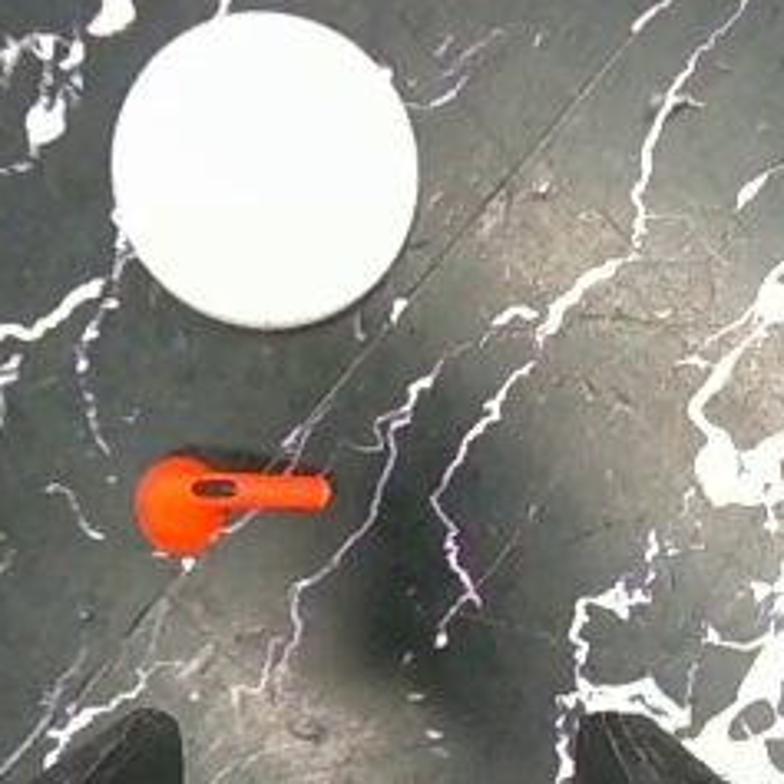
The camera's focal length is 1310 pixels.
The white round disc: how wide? 4.8 cm
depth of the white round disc 20.8 cm
